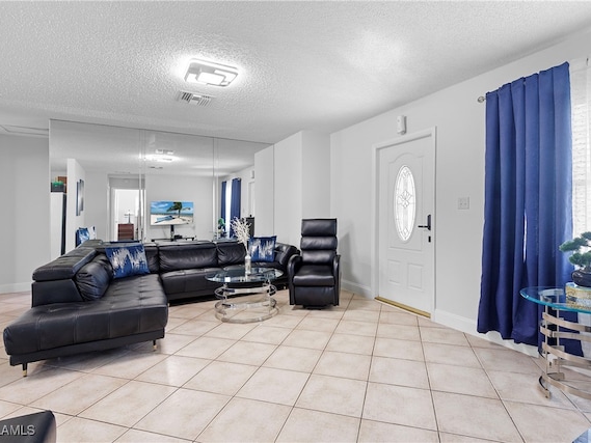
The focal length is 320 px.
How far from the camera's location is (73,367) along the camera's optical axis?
2.44 m

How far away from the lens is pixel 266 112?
406 centimetres

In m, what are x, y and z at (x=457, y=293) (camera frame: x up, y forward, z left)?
(-0.72, 3.22, -1.64)

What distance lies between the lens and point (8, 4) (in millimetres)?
1969

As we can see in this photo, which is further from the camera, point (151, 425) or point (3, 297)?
point (3, 297)

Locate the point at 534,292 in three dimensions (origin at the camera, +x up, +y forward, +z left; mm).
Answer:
(-481, 2167, -1632)

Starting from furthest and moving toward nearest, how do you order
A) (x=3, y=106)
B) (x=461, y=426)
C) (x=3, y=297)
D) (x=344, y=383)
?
(x=3, y=297)
(x=3, y=106)
(x=344, y=383)
(x=461, y=426)

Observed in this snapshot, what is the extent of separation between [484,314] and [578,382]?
0.73m

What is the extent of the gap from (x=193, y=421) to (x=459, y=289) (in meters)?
2.67

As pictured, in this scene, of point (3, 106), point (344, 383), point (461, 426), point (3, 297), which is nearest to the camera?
point (461, 426)

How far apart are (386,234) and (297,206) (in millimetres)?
1525

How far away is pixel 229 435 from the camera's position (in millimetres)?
1670

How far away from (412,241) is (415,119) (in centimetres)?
143

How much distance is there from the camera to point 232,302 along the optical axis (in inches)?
167

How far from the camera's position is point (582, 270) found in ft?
6.53

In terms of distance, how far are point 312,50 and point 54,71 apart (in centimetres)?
233

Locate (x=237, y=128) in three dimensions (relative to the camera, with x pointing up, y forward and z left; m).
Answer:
(1.41, 4.77, 0.87)

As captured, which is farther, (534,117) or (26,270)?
(26,270)

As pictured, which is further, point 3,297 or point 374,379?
point 3,297

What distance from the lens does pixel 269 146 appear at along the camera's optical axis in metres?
5.76

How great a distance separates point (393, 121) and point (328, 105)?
2.87ft

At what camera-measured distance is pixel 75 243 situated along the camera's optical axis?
14.5 ft

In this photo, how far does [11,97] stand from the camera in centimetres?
345
